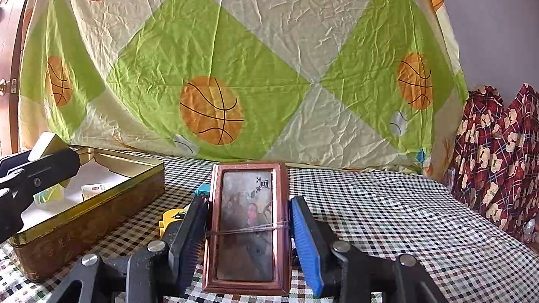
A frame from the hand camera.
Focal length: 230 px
Which is farther from the spot the photo was taken from, the tin located at (x=93, y=221) or the small copper-framed picture box located at (x=246, y=227)?
The tin
Teleop here, how wide is the small copper-framed picture box located at (x=246, y=227) so I can set the jaws?
3.9 cm
Please estimate how far the tin located at (x=93, y=221) lies from the small copper-framed picture box located at (x=246, y=227).
19.3 cm
